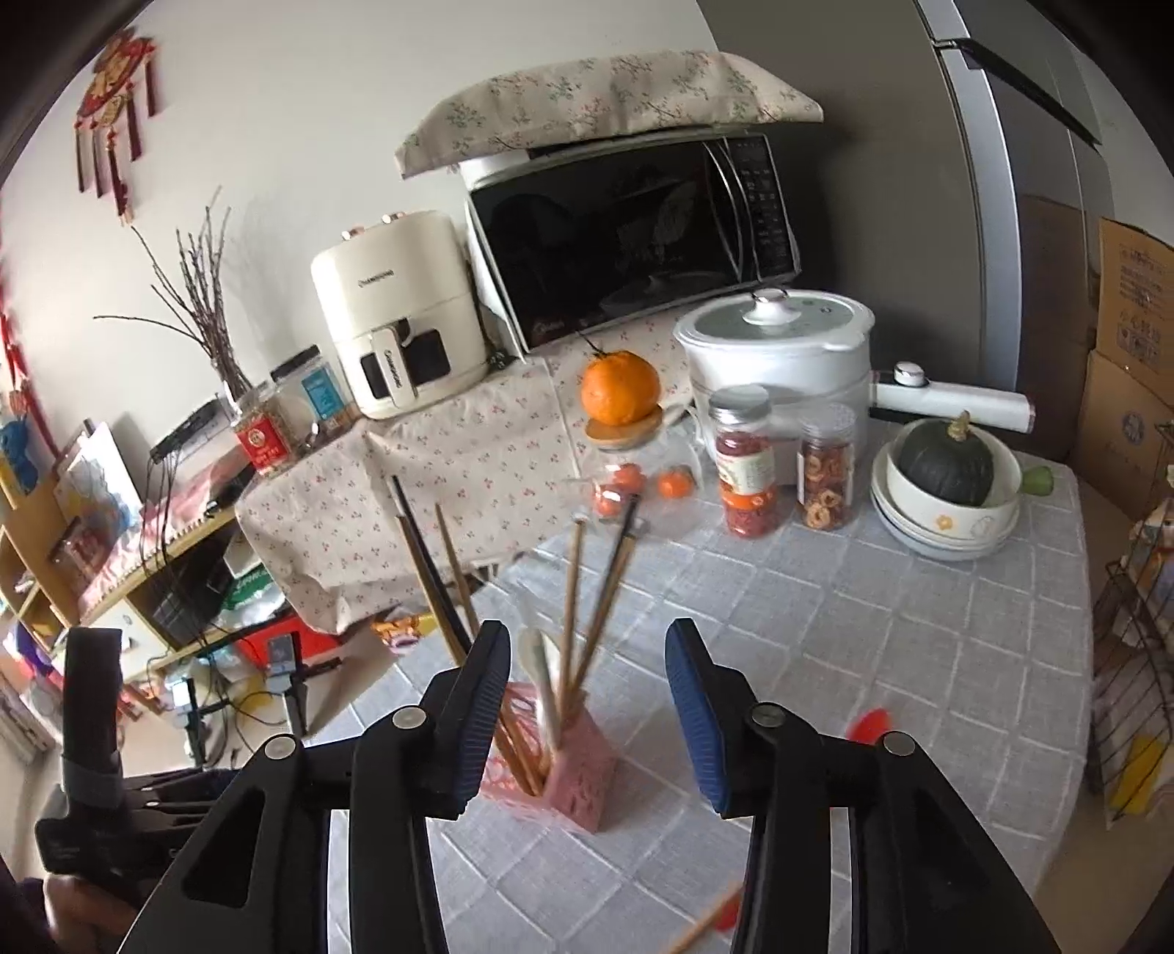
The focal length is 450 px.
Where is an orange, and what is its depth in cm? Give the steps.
Position in the image: (621, 385)
Edges: (580, 394), (658, 381)
Apparent size = sqrt((658 - 580)**2 + (394 - 381)**2) = 79 px
Real size ~ 7.7 cm
Distance from the camera = focal length * real size / apparent size = 450 * 7.7 / 79 = 43.9 cm
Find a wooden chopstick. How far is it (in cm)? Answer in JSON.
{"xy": [564, 710], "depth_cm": 22.8}
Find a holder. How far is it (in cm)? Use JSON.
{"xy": [572, 796], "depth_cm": 23.2}
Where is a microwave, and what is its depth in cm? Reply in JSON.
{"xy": [585, 236], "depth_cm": 51.1}
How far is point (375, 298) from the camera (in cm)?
52.7
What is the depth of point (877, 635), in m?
0.31
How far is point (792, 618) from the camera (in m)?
0.36
